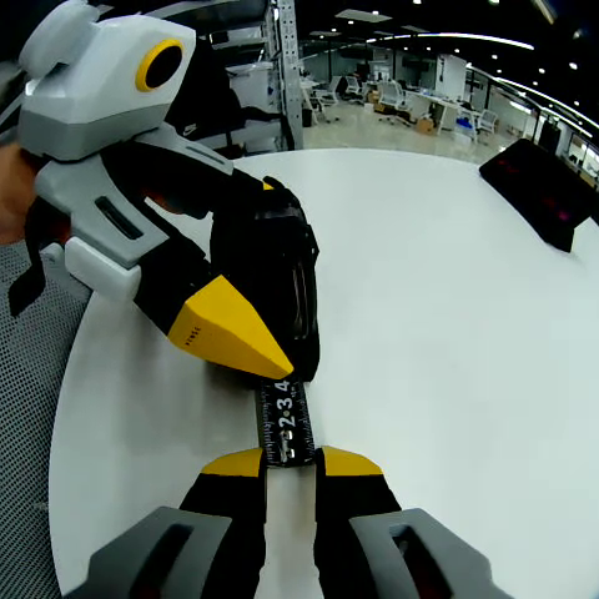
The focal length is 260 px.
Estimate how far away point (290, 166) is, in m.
0.357
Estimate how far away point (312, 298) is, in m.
0.117
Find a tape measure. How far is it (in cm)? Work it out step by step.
Location: (282, 411)
Edge pixels: (259, 425), (310, 419)
Size in the image = √((310 − 259)² + (425 − 419)²) = 51 px
Actual size ≈ 2.3 cm
Depth = focal length × actual size ÷ size in the image = 260 × 2.3 ÷ 51 = 11.7 cm
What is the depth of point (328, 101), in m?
3.520
